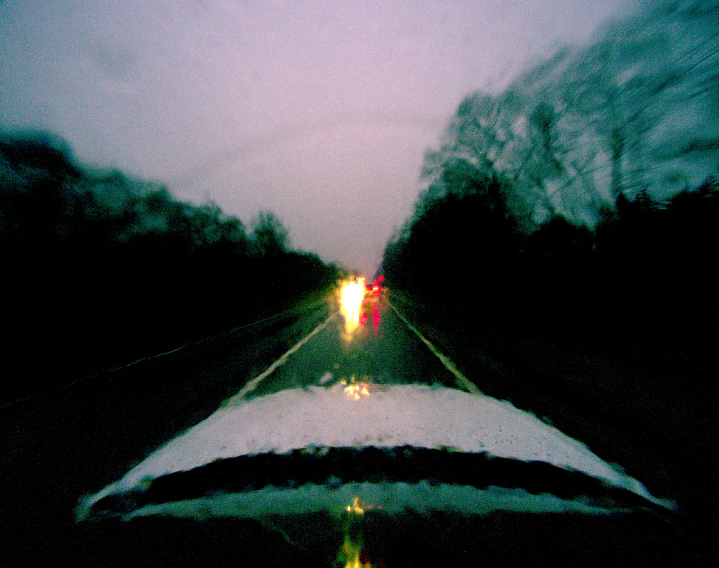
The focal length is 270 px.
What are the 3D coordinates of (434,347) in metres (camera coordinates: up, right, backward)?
(-1.53, 1.67, -6.40)

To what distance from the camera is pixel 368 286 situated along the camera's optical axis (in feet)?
71.1

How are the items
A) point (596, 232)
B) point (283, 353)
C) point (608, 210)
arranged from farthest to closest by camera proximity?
point (608, 210), point (596, 232), point (283, 353)

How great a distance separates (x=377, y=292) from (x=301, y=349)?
49.7ft

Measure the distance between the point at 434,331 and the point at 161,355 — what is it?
7596 millimetres

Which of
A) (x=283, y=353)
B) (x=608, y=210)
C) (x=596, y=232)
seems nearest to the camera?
(x=283, y=353)

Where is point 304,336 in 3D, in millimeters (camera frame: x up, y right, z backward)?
(-1514, -1713, -7706)

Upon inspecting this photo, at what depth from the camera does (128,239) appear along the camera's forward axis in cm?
1908

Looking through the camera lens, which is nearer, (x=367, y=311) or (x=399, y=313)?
(x=399, y=313)

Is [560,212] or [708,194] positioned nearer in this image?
[708,194]

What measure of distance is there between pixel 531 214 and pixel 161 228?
28.1 meters

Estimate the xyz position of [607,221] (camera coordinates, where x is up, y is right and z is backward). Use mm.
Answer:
(4403, 17782, -19691)

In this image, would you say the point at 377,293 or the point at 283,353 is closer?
the point at 283,353

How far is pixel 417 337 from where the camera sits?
7.61 meters

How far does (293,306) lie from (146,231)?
11792 millimetres

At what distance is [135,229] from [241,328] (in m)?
15.7

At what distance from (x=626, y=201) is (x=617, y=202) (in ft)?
2.60

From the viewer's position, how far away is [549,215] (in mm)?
23260

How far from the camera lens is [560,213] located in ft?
74.1

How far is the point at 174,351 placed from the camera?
279 inches

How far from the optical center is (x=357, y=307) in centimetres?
2156

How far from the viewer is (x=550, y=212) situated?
26.4 metres

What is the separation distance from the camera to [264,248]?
34.7 meters
